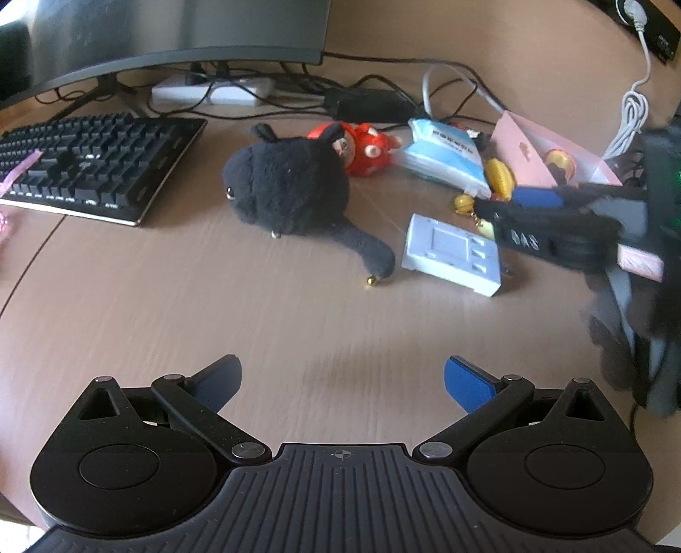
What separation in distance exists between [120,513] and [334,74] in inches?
19.34

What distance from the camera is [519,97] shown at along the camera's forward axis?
1.180ft

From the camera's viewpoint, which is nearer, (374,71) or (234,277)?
(234,277)

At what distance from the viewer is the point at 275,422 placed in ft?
0.509

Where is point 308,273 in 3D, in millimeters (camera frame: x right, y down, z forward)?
(-23, -7, 216)

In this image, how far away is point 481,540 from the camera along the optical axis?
3.4cm

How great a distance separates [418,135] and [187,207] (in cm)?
23.1

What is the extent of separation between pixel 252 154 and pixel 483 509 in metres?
0.212

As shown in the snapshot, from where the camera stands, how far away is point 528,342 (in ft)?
0.680

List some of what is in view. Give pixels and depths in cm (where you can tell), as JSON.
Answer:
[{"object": "red doll", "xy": [367, 149], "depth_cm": 26.3}, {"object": "keyboard", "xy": [93, 166], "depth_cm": 21.1}, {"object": "monitor", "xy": [178, 30]}, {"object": "black plush cat", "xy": [289, 187], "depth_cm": 19.2}, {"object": "blue tissue pack", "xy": [447, 159], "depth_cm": 27.3}]

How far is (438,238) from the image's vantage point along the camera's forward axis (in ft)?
0.750

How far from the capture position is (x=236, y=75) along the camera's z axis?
0.356 m

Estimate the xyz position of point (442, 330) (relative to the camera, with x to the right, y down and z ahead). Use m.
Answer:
(0.067, 0.031, 0.203)

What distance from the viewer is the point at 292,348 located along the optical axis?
0.182 m

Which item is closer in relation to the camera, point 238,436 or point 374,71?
point 238,436

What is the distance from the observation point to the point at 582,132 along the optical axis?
1.199 feet

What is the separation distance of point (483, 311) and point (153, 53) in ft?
1.410

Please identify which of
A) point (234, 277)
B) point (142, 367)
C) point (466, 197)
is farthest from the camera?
point (466, 197)
